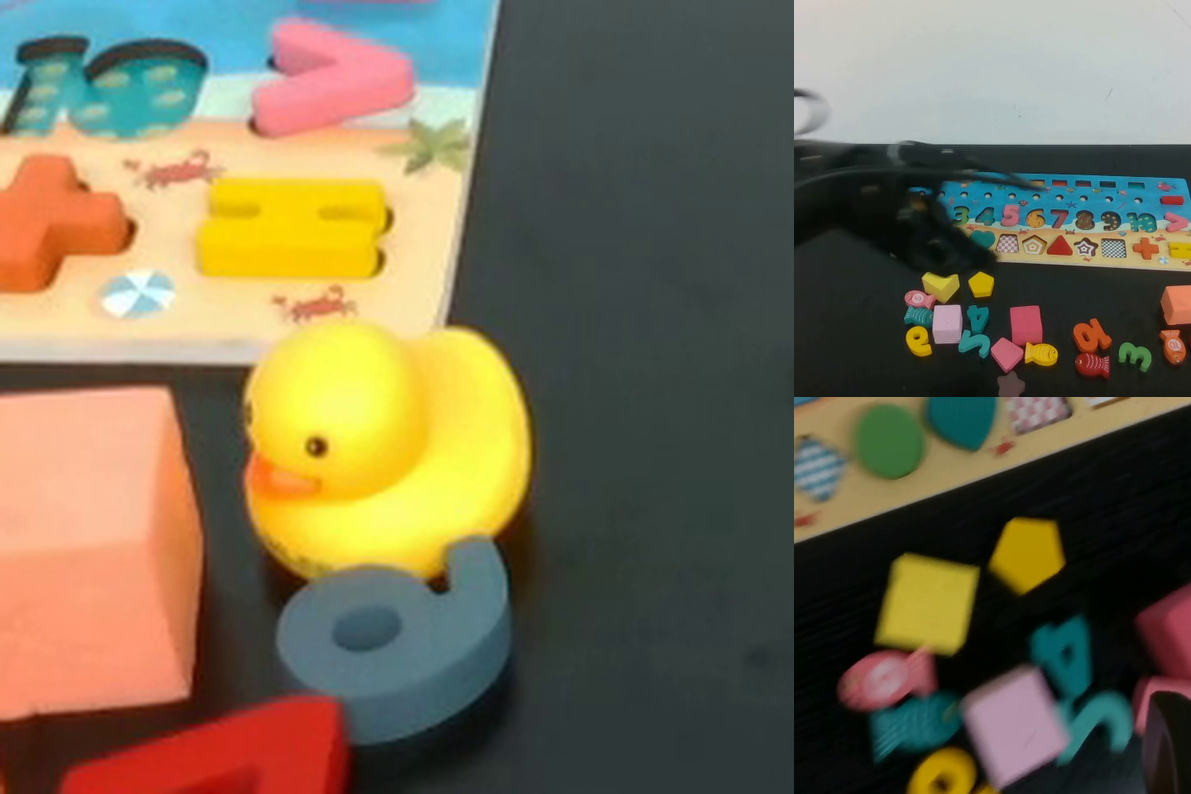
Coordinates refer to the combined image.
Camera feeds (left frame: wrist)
The span of the yellow duck at (x=386, y=449) from edge to edge is 0.045 meters.
The range from the camera to the orange cube at (x=54, y=547) is 0.307 meters.
The distance separating the orange cube at (x=54, y=547) and the yellow duck at (x=386, y=449) is roughly 0.052 meters.
The camera sees the yellow duck at (x=386, y=449) at a depth of 0.332 meters.
In this image, the depth of the board at (x=456, y=54) is roughly 0.454 meters.
